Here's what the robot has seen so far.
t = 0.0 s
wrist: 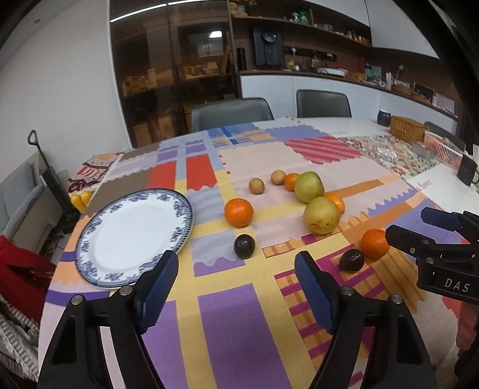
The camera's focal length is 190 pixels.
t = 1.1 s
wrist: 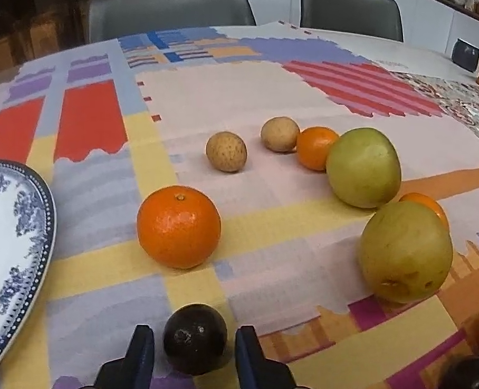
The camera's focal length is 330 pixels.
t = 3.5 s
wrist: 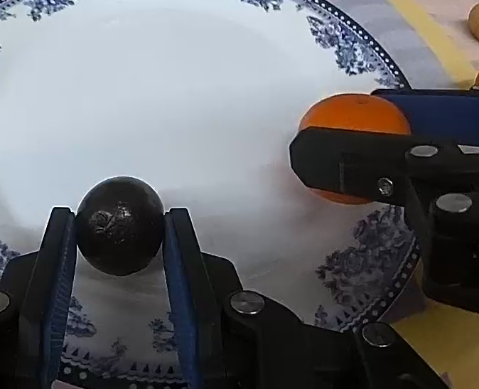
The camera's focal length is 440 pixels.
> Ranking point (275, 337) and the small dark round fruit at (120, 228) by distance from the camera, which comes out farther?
small dark round fruit at (120, 228)
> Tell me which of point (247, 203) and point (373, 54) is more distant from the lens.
point (373, 54)
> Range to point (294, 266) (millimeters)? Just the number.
140
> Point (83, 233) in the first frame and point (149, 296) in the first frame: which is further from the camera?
point (83, 233) in the first frame
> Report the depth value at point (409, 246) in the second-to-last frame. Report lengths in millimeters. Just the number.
125
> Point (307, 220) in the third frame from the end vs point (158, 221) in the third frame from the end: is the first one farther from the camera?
no
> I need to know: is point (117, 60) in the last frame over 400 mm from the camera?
no
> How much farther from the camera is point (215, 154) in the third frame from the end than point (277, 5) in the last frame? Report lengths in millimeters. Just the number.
275
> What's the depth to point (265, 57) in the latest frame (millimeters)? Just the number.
196
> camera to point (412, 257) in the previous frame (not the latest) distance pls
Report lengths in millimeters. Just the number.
123
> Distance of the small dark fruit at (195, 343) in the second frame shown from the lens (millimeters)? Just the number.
105
